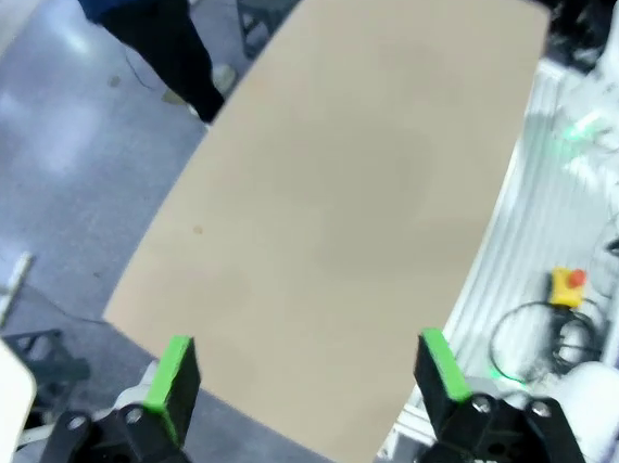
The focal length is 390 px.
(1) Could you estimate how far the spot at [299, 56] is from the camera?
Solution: Depth: 83.3 centimetres.
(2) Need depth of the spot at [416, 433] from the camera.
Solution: Approximately 74.3 centimetres.
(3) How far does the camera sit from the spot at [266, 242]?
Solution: The depth is 73.1 centimetres.
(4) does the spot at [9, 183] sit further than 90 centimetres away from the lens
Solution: Yes.
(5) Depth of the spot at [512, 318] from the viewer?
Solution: 78.1 centimetres from the camera.
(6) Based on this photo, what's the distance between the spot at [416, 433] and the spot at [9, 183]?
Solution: Best guess: 250.1 centimetres.
